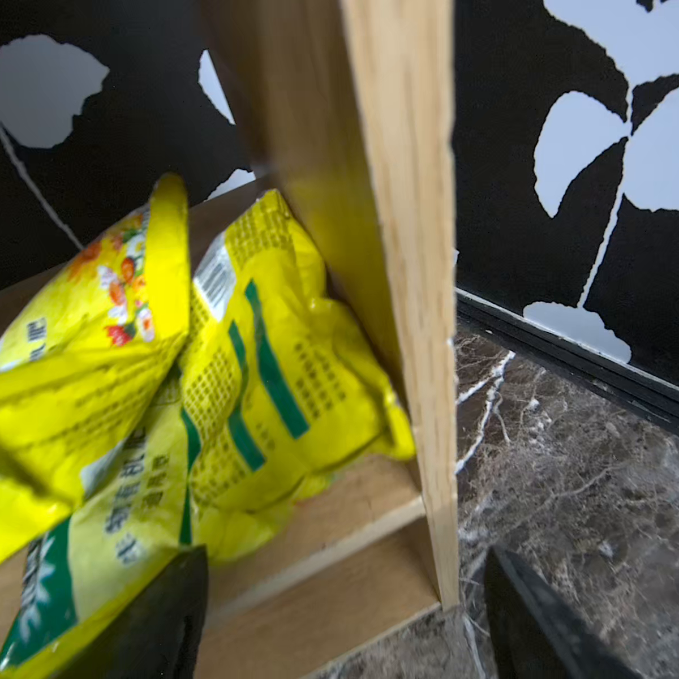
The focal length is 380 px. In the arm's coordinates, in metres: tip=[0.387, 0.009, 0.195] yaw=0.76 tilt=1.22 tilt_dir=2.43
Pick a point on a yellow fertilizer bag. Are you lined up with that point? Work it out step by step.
Yellow fertilizer bag: pixel (42, 418)
Where the gripper would land, going straight down: (425, 658)
Offset right in the picture ~ -0.073 m
Offset up in the picture ~ 0.028 m
Picture right, in the arm's axes = (cos(yaw), sin(yaw)) = (cos(0.76), sin(0.76)) = (0.725, 0.689)
Picture up, in the arm's axes = (-sin(yaw), cos(yaw)) = (-0.689, 0.725)
Move = offset right * picture right + offset up * picture up = -0.073 * (0.725, 0.689) + 0.028 * (-0.689, 0.725) = (-0.072, -0.030) m
New position = tip + move = (0.387, 0.009) + (-0.072, -0.030) = (0.315, -0.021) m
Distance to move = sqrt((-0.072)**2 + (-0.030)**2) = 0.078 m
Lined up (within 0.02 m)? 0.078 >= 0.02, so no
